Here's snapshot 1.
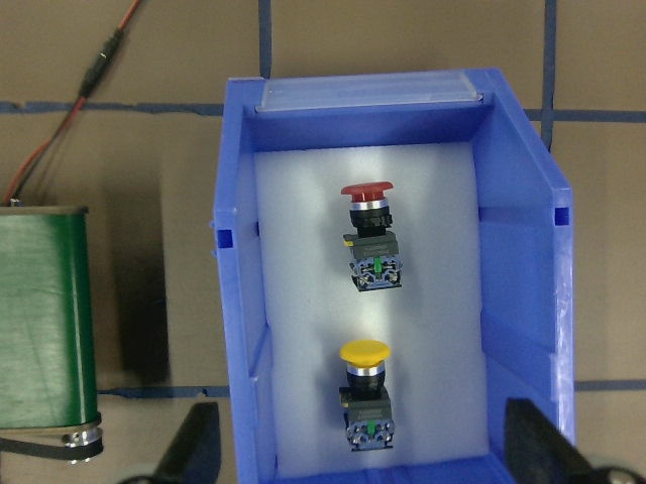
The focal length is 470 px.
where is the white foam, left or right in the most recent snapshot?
right
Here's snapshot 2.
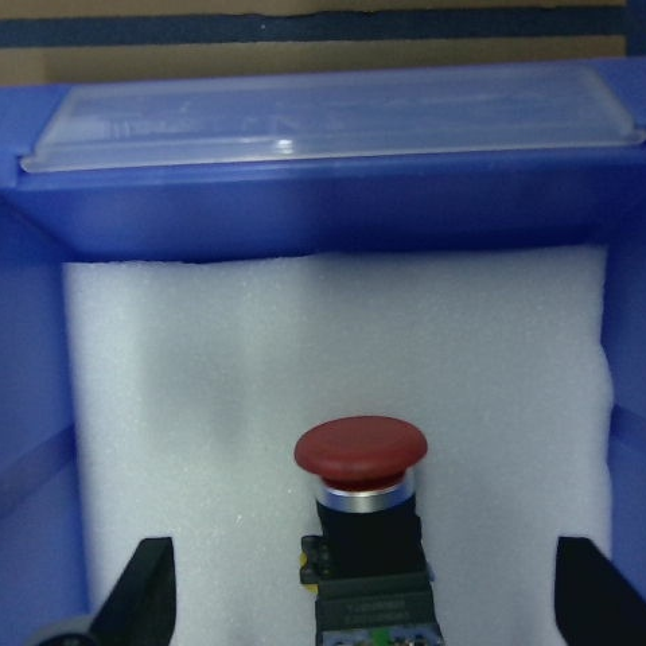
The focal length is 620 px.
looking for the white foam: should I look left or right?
left
